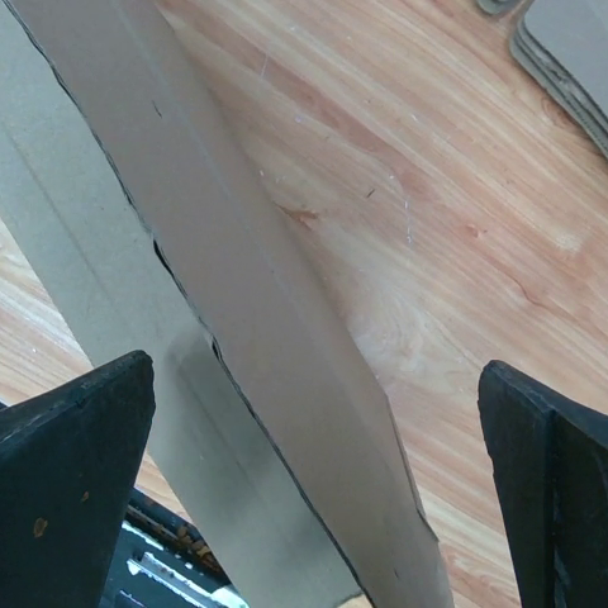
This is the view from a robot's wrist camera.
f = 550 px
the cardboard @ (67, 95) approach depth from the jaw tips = 5.4 cm
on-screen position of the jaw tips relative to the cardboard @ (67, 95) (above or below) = below
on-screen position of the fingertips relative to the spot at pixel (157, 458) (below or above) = above
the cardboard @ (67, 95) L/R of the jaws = left
